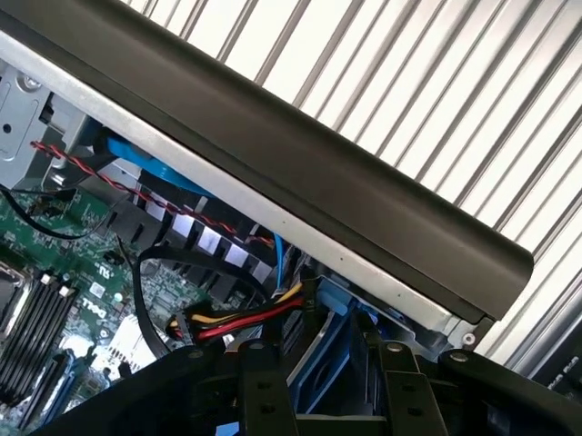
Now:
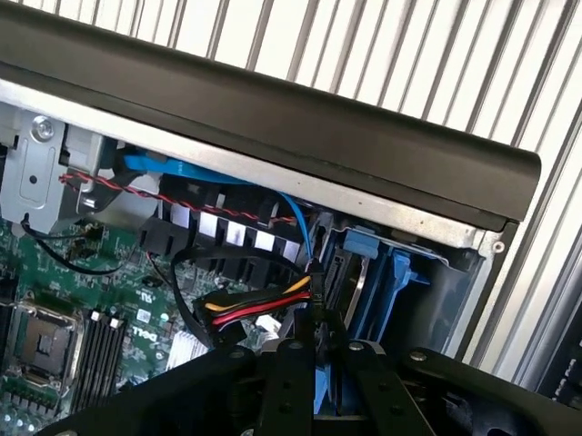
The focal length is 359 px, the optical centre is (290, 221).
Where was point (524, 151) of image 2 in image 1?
[520, 248]
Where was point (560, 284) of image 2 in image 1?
[515, 358]
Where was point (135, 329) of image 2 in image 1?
[86, 301]
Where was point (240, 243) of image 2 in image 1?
[211, 251]
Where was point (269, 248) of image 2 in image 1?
[240, 264]
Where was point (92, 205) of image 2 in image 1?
[60, 182]
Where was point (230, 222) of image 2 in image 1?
[206, 228]
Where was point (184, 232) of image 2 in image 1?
[156, 224]
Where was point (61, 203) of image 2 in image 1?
[31, 163]
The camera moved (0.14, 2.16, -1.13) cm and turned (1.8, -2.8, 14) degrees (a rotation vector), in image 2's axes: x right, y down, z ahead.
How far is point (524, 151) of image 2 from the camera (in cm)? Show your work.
In image 1: (520, 248)
Lens distortion: small
Without the rotation = (520, 248) rotated by (-1.8, 2.8, -14) degrees = (547, 200)
Parallax in y = 200 - 151 = 49 px
Pixels from centre = 200 - 221 = -21 px
Depth = (focal length * move down - pixels from centre * move ahead) / parallax = (359 * 2.16 - (-21) * (-1.13)) / 49 = (775.44 - 23.73) / 49 = 751.71 / 49 = 15.3 cm
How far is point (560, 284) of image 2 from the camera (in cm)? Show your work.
In image 1: (515, 358)
Lens distortion: small
Without the rotation = (515, 358) rotated by (-1.8, 2.8, -14) degrees = (572, 312)
Parallax in y = 312 - 284 = 28 px
Pixels from centre = 312 - 221 = 91 px
Depth = (focal length * move down - pixels from centre * move ahead) / parallax = (359 * 2.16 - 91 * (-1.13)) / 28 = (775.44 - (-102.83)) / 28 = 878.27 / 28 = 31.4 cm
